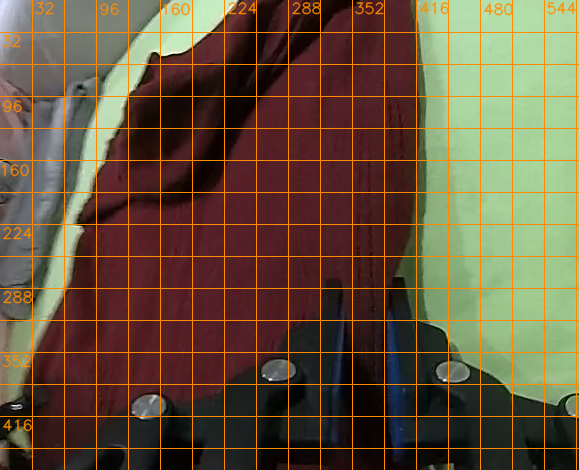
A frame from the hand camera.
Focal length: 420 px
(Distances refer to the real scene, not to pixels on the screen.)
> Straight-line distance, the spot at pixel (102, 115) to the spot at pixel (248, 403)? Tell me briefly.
30.3 in or so.
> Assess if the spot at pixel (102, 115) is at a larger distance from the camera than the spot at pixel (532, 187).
Yes.
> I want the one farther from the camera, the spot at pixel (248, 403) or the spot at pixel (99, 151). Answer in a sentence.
The spot at pixel (99, 151) lies farther out.
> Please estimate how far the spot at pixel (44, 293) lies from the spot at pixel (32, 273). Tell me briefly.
Around 2.6 in, point to point.
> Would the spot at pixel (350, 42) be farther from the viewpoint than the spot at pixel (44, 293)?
No.
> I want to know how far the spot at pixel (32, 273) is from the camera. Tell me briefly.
Estimated at 25.2 in.
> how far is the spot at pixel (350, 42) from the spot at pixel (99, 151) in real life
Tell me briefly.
About 23.0 in.
